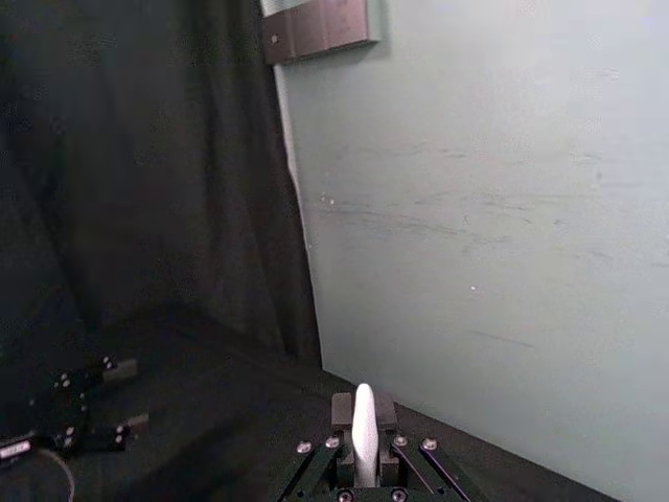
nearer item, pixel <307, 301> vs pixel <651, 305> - Pixel <651, 305>
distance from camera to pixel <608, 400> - 66.3 centimetres
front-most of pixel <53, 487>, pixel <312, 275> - Pixel <53, 487>
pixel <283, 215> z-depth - 94.9 centimetres
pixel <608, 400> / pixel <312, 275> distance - 64.9 centimetres
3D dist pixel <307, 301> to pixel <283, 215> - 22.4 centimetres
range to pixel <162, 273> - 90.9 centimetres
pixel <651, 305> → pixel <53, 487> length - 80.8 centimetres
